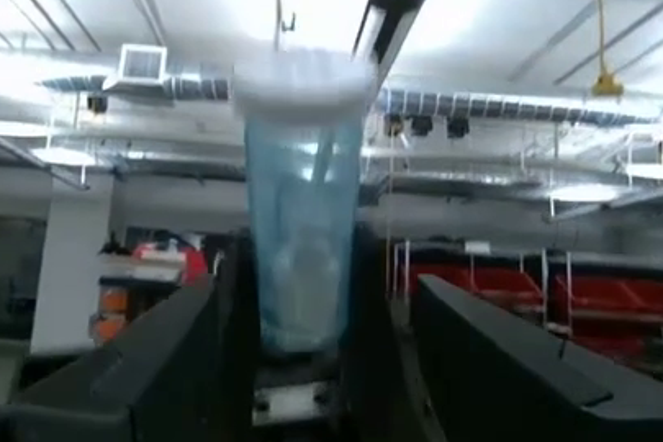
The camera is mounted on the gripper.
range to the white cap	0.083 m
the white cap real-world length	0.024 m
